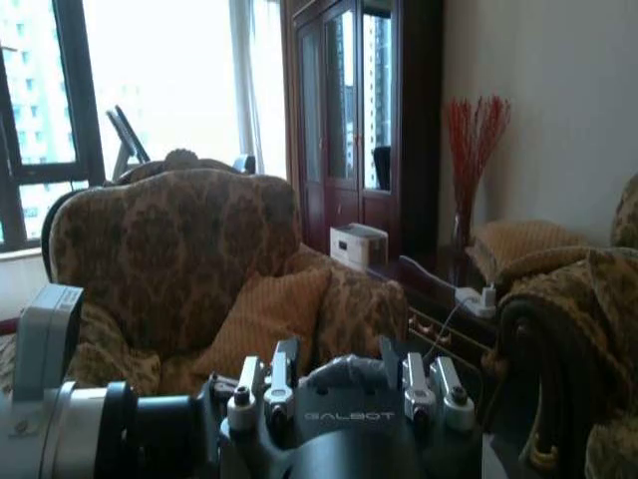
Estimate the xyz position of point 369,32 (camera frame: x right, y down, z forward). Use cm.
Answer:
(35.1, -119.3, 242.5)

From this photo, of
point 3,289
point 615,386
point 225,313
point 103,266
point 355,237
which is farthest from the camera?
point 3,289

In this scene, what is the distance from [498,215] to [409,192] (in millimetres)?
595

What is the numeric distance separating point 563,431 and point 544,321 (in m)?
0.27

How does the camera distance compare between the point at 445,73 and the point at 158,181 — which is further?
the point at 445,73

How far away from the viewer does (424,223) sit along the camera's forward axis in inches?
97.20

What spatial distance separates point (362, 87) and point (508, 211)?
126.5 cm

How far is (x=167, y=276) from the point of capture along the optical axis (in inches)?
51.66

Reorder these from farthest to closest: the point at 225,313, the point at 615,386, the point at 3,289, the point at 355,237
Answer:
the point at 3,289 > the point at 355,237 > the point at 225,313 > the point at 615,386

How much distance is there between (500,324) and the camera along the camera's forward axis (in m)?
1.23

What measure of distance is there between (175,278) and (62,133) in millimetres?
2558

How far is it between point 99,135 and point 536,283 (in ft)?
11.74

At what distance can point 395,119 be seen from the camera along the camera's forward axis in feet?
7.42

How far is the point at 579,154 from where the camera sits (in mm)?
1706

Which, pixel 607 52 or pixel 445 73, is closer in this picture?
pixel 607 52

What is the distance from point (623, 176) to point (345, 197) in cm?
184.4

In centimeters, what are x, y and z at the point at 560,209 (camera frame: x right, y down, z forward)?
(132.9, -14.9, 179.6)

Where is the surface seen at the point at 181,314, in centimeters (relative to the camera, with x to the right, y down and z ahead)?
(-57.9, 21.6, 133.0)

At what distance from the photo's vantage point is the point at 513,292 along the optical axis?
1.20 metres

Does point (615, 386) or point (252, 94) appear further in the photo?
point (252, 94)

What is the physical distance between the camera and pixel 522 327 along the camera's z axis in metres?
1.14

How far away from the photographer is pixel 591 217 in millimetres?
1677

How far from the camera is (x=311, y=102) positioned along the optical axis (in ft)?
10.74
